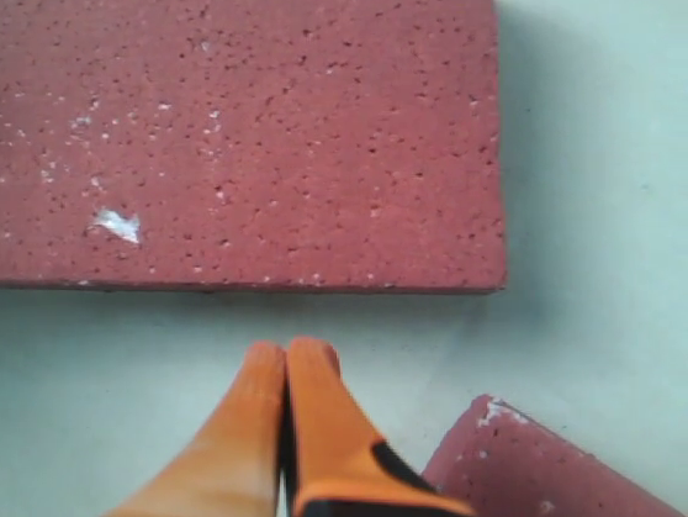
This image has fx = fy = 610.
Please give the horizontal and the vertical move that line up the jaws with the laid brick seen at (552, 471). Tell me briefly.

Just 2.7 inches to the right and 1.8 inches down.

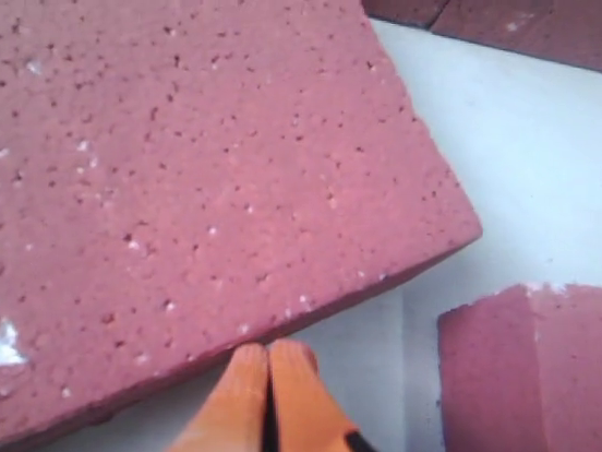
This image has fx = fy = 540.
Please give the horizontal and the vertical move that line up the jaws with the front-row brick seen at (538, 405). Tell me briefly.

Just 2.5 inches to the right and 0.4 inches down.

